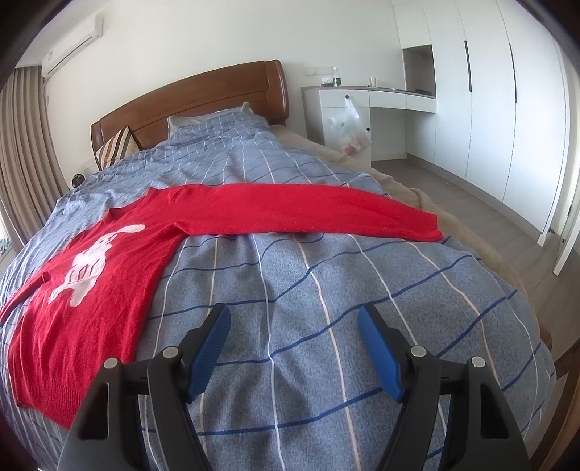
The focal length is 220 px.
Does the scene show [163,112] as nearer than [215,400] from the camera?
No

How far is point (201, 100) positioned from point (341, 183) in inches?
67.22

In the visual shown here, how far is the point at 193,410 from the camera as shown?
104 mm

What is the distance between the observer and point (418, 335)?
109mm

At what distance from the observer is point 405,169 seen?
189.6cm

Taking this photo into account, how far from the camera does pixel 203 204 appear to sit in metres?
0.336

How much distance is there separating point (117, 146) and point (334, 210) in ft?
6.520

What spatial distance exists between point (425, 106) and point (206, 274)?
2179 mm

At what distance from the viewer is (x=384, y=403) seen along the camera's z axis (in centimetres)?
8.6

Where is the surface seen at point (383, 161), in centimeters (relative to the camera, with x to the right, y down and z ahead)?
(97.6, -94.4, 211.6)

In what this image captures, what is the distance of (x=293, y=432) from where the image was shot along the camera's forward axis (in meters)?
0.095

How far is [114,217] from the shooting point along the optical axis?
39.2 centimetres

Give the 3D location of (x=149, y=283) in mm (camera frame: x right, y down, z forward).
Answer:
(-143, 34, 188)

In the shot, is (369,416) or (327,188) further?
(327,188)

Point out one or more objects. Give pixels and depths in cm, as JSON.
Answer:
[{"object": "wooden headboard", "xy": [203, 98], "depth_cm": 135.9}, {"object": "white desk", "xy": [363, 105], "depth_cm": 135.8}]

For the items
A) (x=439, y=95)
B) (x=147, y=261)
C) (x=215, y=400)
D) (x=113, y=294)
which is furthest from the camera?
(x=439, y=95)

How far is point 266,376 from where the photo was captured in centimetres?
12.7

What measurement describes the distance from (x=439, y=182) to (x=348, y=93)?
1108mm
